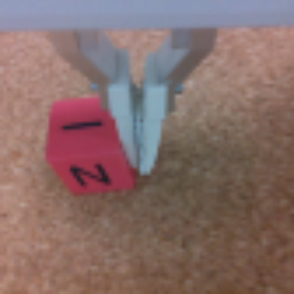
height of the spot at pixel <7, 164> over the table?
about 0.0 inches
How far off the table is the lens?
about 6.6 inches
